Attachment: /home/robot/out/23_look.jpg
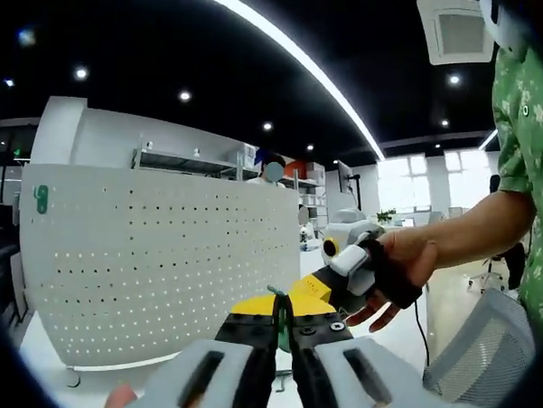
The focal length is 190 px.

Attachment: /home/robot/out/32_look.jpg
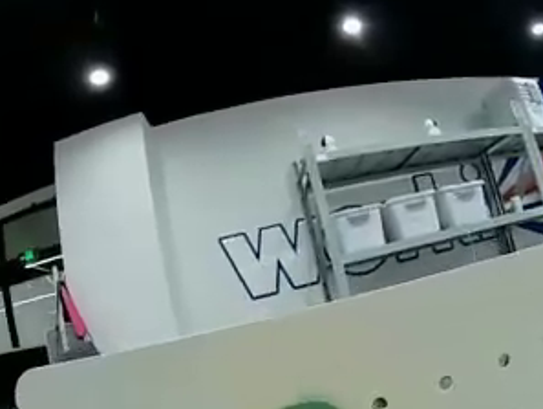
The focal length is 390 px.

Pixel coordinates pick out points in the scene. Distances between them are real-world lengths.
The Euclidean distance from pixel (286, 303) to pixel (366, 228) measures 80.4 cm.
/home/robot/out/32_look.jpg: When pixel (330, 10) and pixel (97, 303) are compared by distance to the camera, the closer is pixel (97, 303).
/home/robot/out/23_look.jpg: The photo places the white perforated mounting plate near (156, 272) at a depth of 27.9 cm.
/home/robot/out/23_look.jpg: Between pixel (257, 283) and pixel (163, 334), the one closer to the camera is pixel (163, 334).
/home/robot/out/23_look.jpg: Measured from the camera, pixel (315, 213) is 462.1 cm away.
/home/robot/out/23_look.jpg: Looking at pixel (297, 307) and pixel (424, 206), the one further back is pixel (424, 206).
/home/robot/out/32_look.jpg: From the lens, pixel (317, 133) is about 281.5 cm away.
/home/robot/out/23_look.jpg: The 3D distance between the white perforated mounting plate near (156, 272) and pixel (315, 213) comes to 452.5 cm.
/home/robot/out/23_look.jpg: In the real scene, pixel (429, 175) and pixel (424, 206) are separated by 92.4 cm, point to point.
